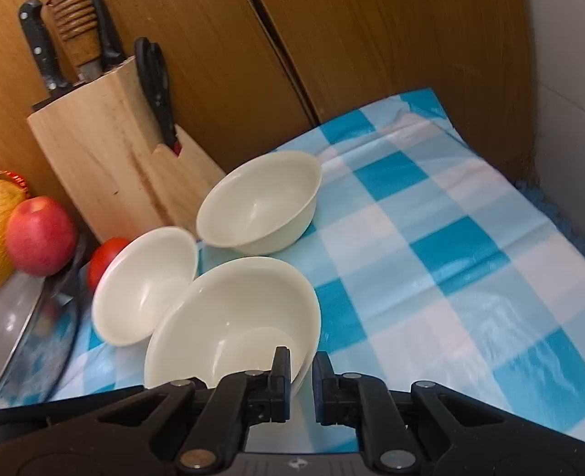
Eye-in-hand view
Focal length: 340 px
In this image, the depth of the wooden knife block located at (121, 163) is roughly 282 mm.
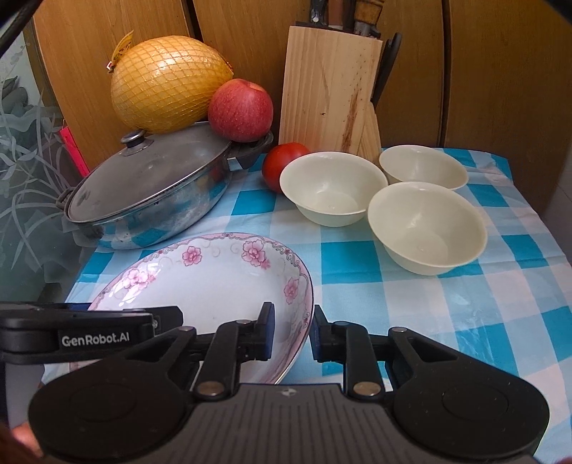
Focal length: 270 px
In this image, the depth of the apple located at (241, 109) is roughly 268 mm.
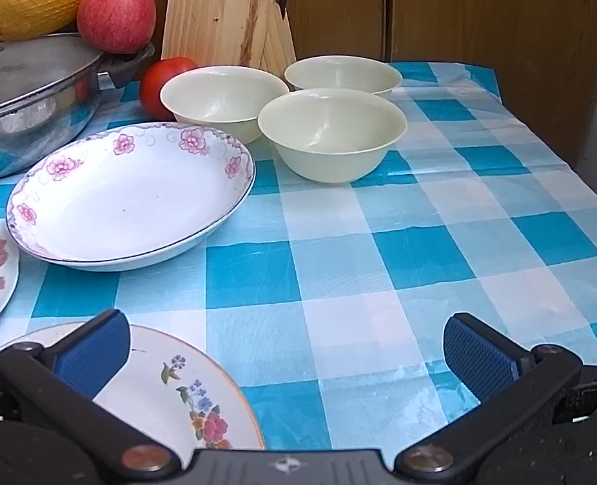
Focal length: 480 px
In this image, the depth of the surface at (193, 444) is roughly 196 mm.
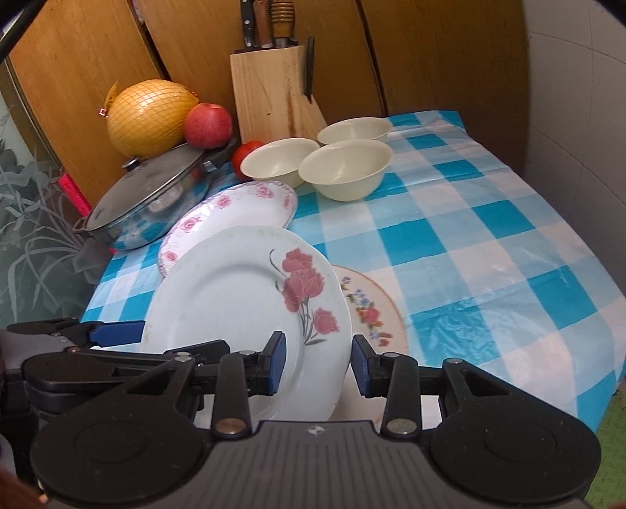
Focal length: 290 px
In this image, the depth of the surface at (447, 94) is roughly 476 mm.
